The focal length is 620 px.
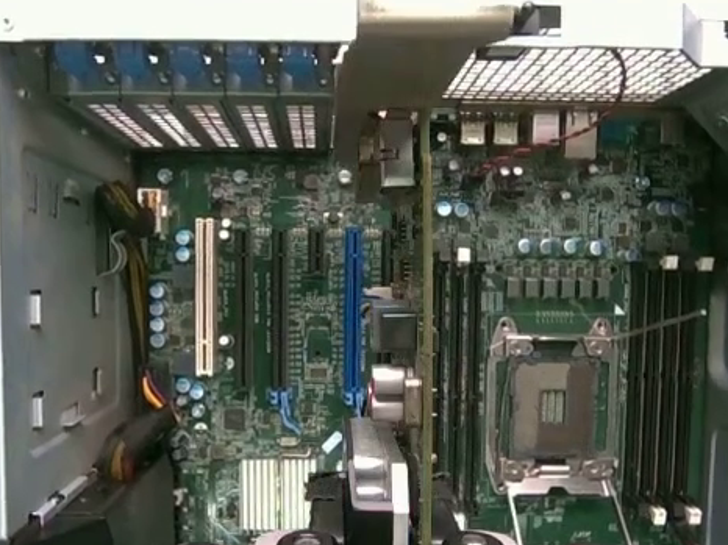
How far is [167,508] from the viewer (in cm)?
31.1

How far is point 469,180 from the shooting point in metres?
0.35

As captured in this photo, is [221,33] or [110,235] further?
[110,235]

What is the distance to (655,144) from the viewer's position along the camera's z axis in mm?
358

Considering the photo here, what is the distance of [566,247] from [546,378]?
7.5cm

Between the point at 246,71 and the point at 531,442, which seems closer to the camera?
the point at 246,71

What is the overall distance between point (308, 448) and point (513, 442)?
11.8 centimetres

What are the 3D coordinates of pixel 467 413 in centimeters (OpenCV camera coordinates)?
(5.9, 8.1, 35.0)

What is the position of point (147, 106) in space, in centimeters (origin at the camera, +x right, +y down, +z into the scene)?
(-8.9, -6.8, 25.3)

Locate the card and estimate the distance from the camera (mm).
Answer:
[381,508], 114 mm

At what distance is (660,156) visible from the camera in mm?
362

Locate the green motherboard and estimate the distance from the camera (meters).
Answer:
(310,210), 0.349 meters

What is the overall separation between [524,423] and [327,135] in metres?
0.20

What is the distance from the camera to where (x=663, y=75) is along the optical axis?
27.8cm

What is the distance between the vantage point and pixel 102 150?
292 mm

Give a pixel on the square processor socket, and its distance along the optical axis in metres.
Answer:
(553, 405), 0.354 metres

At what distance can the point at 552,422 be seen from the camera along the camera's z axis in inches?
13.94

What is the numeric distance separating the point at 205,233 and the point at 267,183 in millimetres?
46

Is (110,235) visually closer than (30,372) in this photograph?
No

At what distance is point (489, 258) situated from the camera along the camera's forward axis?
35.4 centimetres
